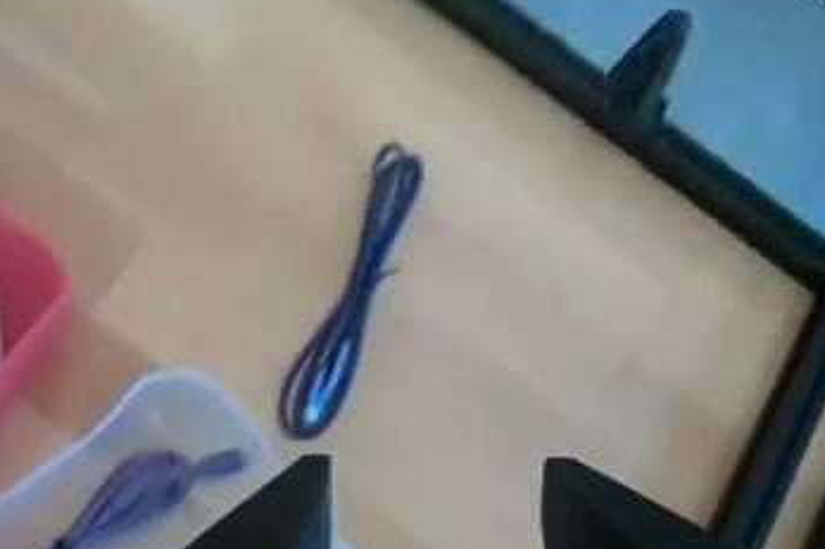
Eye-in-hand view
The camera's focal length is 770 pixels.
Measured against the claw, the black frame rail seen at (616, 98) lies right.
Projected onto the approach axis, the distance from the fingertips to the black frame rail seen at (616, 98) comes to 34.1 cm.
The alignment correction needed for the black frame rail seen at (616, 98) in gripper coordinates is 12.0 cm to the right and 4.0 cm up.
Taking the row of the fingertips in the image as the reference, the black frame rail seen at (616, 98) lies above it.
